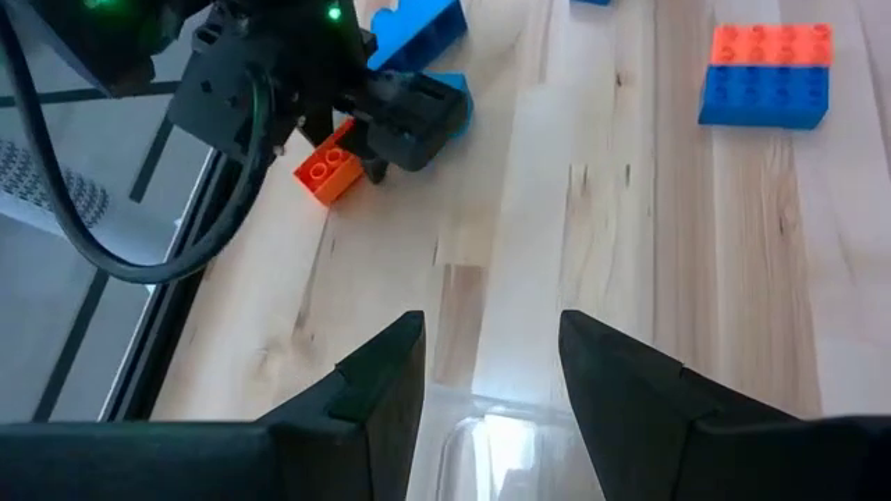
Question: From the camera's view, if a tape measure were pulled out from the blue block at (x=756, y=96) to reach the gripper, which way would it extend, right or left?
[1] left [2] right
Answer: [1] left

Question: If the robot was trying to centre the orange block at (x=753, y=43), did its aim overshoot to the right?
[1] yes [2] no
Answer: [2] no

Question: Suppose the image is cut in two down the middle and only the right piece is saved. Is the blue block at (x=756, y=96) in the saved piece?
[1] no [2] yes
Answer: [2] yes

Question: Sliding the orange block at (x=753, y=43) straight sideways out of the frame, which way is the longer trip, right or left?
[1] right [2] left
Answer: [2] left

